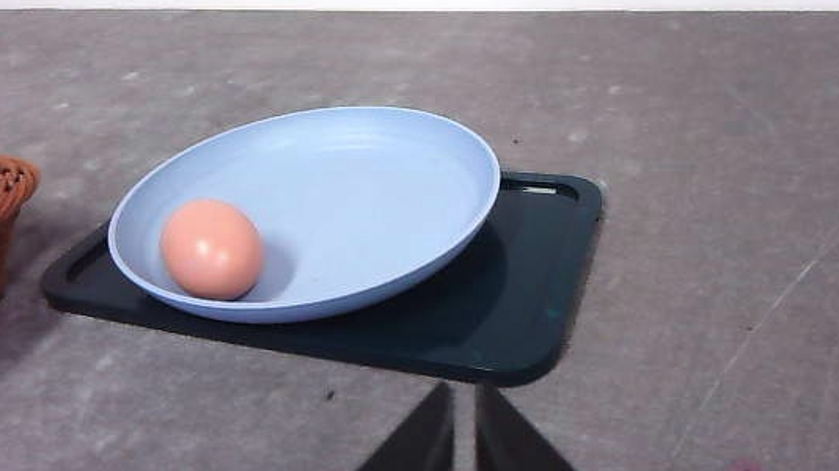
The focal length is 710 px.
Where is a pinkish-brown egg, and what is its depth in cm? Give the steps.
Position in the image: (212, 245)
Endpoints: (161, 249), (261, 249)
Span in the image = 261 - 161 = 100 px
Actual span ≈ 4.5 cm
Distance from the camera = focal length * actual span / span in the image = 710 * 4.5 / 100 = 31.9 cm
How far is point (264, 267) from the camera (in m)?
0.358
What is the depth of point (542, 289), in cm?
33.2
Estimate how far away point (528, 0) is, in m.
0.719
